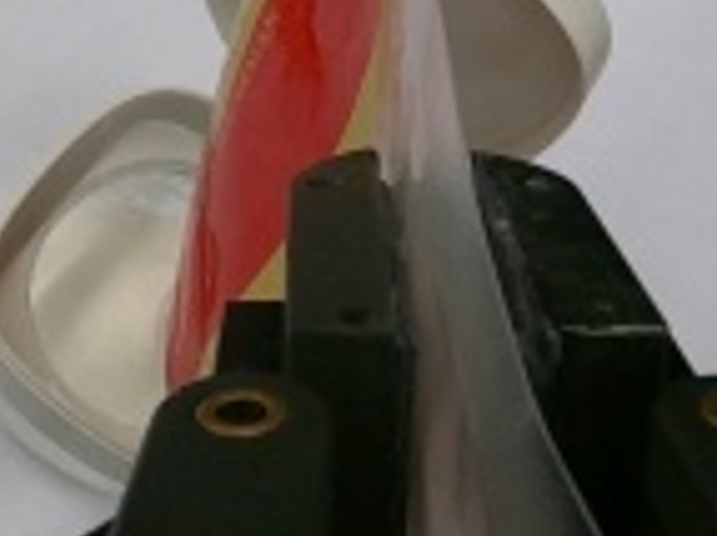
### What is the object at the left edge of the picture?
A pale, rounded, shallow container or lid

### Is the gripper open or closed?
It is partly open, with a thin item between its jaws.

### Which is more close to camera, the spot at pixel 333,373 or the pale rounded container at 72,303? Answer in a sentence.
Measured from the camera, the closer of the spot at pixel 333,373 and the pale rounded container at 72,303 is the spot at pixel 333,373.

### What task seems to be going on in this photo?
The gripper seems to be handling a thin, flat item near some pale containers.

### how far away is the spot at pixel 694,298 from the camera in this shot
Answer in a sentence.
The camera is separated from the spot at pixel 694,298 by 0.388m.

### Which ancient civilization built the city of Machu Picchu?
Machu Picchu was built by the Inca.

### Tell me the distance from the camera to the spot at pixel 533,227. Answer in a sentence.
Measured from the camera, the spot at pixel 533,227 is 0.099m away.

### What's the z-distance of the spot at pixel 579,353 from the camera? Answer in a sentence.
In camera coordinates, the spot at pixel 579,353 has a depth of 0.083m.

